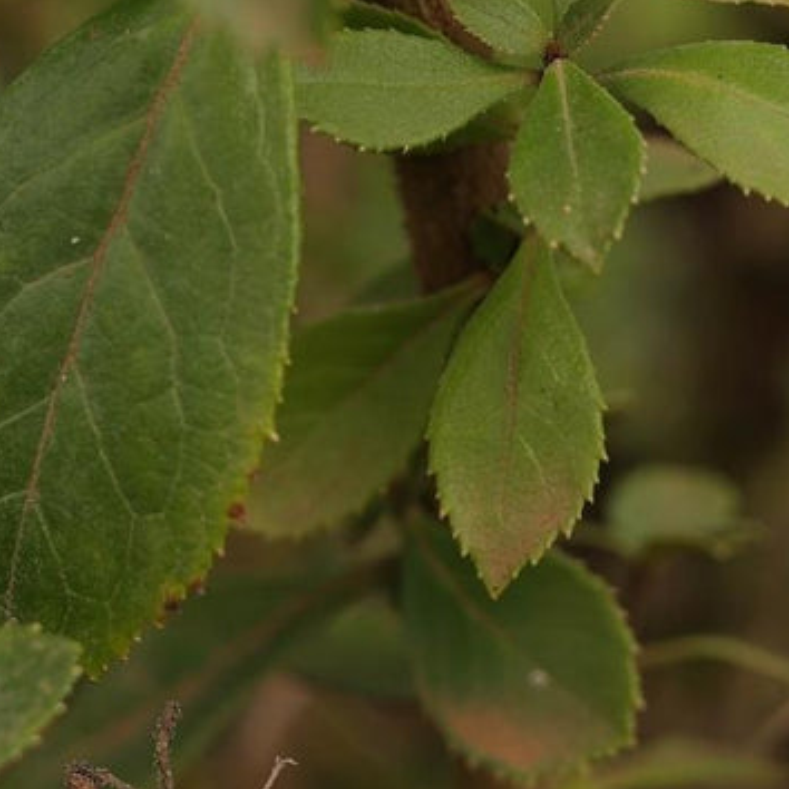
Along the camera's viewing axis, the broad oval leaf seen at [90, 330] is 0.251 m out.
